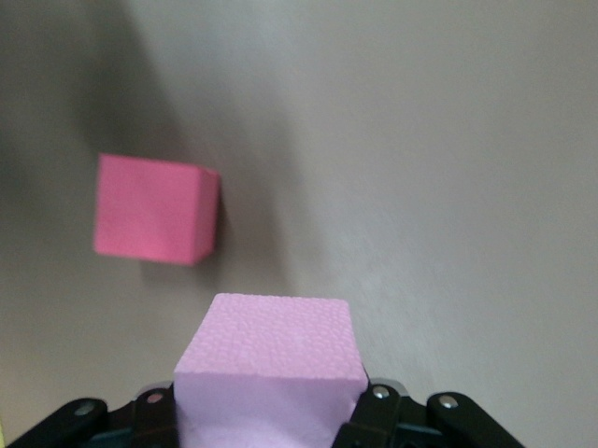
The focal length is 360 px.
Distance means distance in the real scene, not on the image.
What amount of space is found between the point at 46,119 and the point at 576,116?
0.397 meters

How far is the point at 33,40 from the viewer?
0.850ft

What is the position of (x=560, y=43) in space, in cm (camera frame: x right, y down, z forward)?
(19.1, -13.5, 26.5)

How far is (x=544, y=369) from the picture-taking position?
288 millimetres

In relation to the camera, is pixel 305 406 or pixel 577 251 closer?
pixel 305 406

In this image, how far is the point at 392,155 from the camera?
0.271m

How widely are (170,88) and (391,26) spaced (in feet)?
0.550

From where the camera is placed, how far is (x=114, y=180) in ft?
0.699

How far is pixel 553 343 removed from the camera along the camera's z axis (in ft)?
0.940

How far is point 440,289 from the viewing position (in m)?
0.282

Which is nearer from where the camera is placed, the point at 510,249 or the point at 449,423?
the point at 449,423

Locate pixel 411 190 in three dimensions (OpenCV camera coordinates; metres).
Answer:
(0.084, -0.026, 0.274)

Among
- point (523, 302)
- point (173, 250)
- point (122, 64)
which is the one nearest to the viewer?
point (173, 250)

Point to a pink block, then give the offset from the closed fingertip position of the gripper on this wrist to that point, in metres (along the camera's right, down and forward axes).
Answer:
(268, 369), offset (0.001, -0.015, -0.051)

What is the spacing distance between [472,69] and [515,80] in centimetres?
3.4

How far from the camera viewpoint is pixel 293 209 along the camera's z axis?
27.4cm

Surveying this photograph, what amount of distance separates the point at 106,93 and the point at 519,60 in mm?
306

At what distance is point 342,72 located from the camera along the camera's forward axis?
0.265 meters
